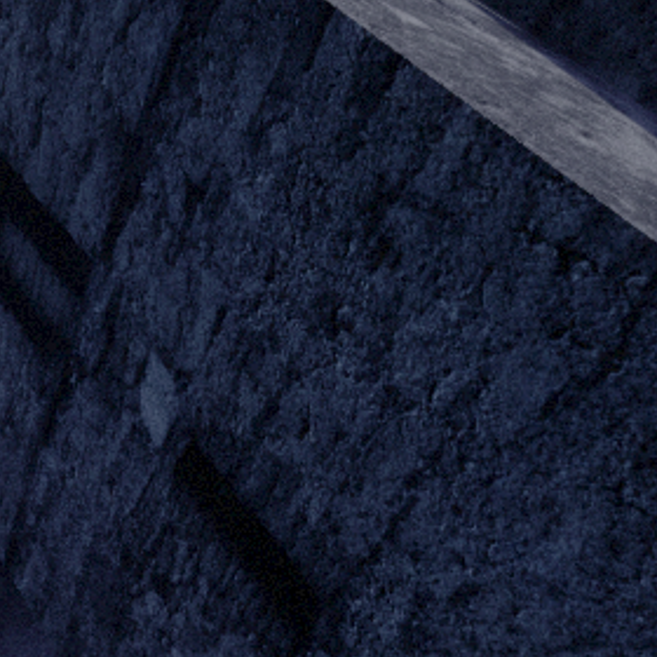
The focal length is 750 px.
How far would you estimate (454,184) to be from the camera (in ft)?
6.51

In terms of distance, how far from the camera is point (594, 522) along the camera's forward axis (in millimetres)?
1807

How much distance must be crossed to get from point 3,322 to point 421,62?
8.22 feet

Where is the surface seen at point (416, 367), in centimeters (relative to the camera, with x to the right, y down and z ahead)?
(25, 12, 212)

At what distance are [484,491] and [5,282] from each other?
103 inches

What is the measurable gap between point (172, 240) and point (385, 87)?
1.03 metres

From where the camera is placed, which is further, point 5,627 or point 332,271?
point 5,627

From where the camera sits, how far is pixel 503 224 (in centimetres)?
190

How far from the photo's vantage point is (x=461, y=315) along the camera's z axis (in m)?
2.01

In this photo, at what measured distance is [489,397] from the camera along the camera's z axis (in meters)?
1.97

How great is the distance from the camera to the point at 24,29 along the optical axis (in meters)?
3.22

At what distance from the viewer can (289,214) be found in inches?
93.4

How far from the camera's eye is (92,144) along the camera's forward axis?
3.01 metres

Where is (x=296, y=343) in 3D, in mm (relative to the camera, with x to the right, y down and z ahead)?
(-99, 61, 2412)

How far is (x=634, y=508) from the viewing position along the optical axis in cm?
174

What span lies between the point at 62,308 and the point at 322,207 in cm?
156

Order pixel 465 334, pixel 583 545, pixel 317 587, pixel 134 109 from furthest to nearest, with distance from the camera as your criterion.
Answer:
pixel 134 109
pixel 317 587
pixel 465 334
pixel 583 545

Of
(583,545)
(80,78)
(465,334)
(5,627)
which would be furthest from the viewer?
(5,627)

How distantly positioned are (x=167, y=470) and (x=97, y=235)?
976 mm

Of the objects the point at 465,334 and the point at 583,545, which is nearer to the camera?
the point at 583,545

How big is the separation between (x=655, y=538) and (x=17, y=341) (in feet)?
9.78

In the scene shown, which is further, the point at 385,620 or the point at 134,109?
the point at 134,109

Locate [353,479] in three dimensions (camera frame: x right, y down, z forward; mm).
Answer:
(79, 484, 2315)
